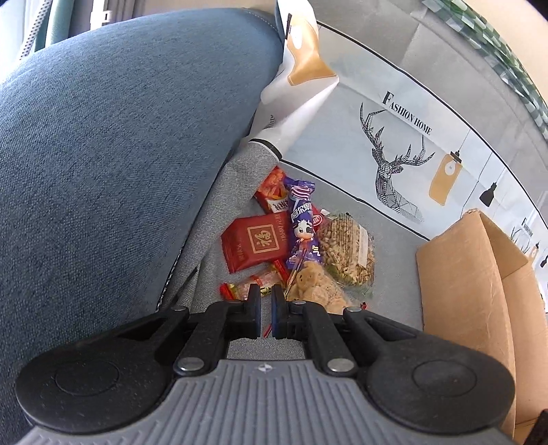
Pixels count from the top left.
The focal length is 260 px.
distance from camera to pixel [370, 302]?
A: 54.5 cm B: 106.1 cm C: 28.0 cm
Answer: C: 28.0 cm
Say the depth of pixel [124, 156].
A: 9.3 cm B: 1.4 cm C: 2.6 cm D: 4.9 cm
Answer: A: 9.3 cm
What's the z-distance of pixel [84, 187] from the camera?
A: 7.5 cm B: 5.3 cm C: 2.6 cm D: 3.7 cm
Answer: A: 7.5 cm
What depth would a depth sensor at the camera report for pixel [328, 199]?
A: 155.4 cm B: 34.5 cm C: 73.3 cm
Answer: B: 34.5 cm
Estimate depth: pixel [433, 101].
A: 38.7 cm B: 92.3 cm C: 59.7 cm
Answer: A: 38.7 cm
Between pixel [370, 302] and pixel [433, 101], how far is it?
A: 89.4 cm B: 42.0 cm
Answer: B: 42.0 cm
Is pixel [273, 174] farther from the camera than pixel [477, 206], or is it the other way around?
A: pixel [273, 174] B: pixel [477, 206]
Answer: B: pixel [477, 206]
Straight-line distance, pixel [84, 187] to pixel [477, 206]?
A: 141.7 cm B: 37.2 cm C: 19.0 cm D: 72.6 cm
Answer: D: 72.6 cm
